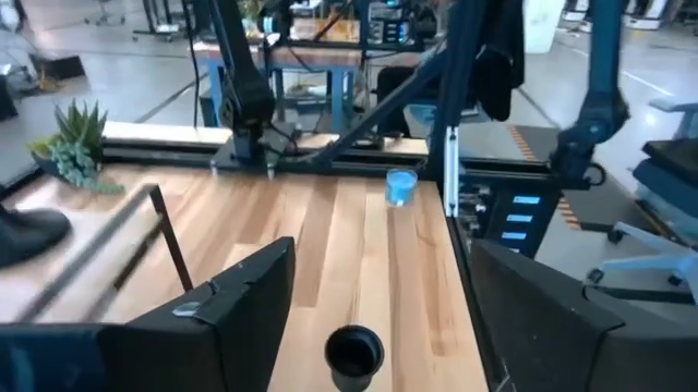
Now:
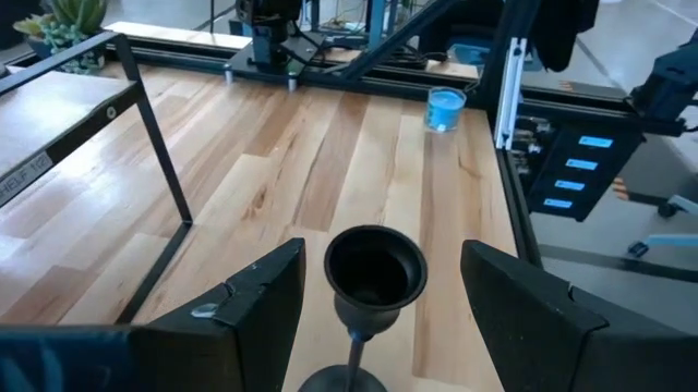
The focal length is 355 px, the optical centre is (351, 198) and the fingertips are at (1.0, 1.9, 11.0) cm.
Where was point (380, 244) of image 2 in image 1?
[357, 338]
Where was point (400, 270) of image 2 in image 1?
[370, 353]
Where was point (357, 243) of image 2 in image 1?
[343, 338]
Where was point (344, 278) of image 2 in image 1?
[335, 359]
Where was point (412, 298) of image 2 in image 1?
[377, 369]
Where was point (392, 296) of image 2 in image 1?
[366, 369]
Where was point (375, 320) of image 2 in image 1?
[356, 386]
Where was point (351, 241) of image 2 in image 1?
[339, 337]
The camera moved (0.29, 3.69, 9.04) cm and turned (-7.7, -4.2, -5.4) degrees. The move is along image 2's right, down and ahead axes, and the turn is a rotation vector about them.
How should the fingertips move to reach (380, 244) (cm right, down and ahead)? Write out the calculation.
In image 1: (357, 338)
Lens distortion: small
Corrected for the turn = (357, 338) rotated by (7.7, 4.2, 5.4) degrees = (372, 287)
Parallax in y = 287 − 244 = 43 px
Pixels from centre = 287 − 198 = 89 px
Depth = (focal length × move down − pixels from centre × move ahead) ÷ parallax = (355 × 3.69 − 89 × 9.04) ÷ 43 = (1309.95 − 804.56) ÷ 43 = 505.39 ÷ 43 = 11.8 cm
Right of the camera = (x − centre x) × depth ÷ focal length = (380 − 351) × 11.8 ÷ 355 = 1.0 cm
Down from the camera = (y − centre y) × depth ÷ focal length = (244 − 198) × 11.8 ÷ 355 = 1.5 cm
From the fingertips = (right, down, depth) − fingertips = (1.0, 1.5, 11.8) − (1.0, 1.9, 11.0) = (0.0, -0.4, 0.8) cm
Between the fingers? maybe
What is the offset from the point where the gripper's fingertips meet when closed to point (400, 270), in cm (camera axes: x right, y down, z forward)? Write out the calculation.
In image 1: (370, 353)
Lens distortion: small, but the shift is too small to rely on once the turn is undone
Depth by eye ≈ 11.8 cm
Right of the camera = (x − centre x) × depth ÷ focal length = (400 − 351) × 11.8 ÷ 355 = 1.6 cm
Down from the camera = (y − centre y) × depth ÷ focal length = (270 − 198) × 11.8 ÷ 355 = 2.4 cm
From the fingertips = (right, down, depth) − fingertips = (1.6, 2.4, 11.8) − (1.0, 1.9, 11.0) = (0.6, 0.5, 0.8) cm
Between the fingers? maybe
